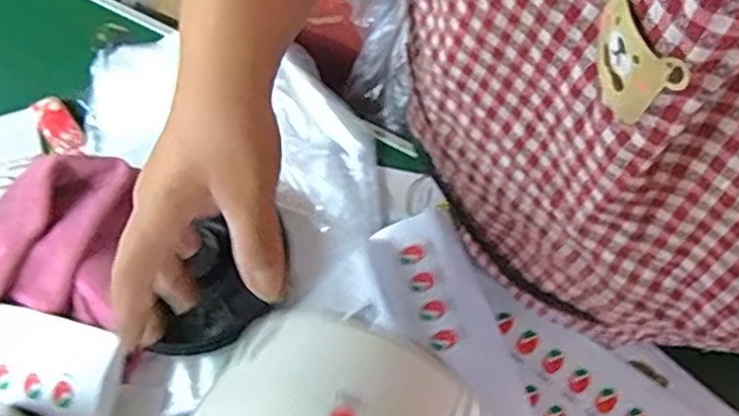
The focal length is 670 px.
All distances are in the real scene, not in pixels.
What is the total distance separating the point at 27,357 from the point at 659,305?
0.39m

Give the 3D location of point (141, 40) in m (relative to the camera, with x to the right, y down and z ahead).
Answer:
(-0.199, -0.144, 0.594)

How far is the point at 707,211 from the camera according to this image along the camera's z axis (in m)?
0.25

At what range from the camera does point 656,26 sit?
0.20 m

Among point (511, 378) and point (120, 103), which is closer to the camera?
point (511, 378)

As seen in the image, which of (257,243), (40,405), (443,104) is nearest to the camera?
(257,243)

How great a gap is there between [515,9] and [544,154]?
68 millimetres

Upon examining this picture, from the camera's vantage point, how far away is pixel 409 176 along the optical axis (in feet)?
1.78

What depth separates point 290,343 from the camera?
0.32 m

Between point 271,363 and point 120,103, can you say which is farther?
point 120,103

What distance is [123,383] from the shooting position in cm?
45.9

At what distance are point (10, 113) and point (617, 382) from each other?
51.8 centimetres

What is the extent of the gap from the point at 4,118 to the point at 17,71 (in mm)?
56

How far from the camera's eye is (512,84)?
0.29 metres

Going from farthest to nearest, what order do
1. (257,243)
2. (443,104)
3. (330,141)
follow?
1. (330,141)
2. (443,104)
3. (257,243)

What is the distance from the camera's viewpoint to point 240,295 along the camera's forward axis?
1.605 feet

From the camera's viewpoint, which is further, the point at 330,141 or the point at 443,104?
the point at 330,141

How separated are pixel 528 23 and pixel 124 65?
41.6 cm

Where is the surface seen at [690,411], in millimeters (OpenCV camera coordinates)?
(224, 142, 462)

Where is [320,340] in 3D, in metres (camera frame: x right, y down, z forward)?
(-0.023, 0.064, 0.318)

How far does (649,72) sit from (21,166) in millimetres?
491

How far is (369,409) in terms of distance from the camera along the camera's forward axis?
0.29 m

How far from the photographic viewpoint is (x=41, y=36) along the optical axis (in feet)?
1.98
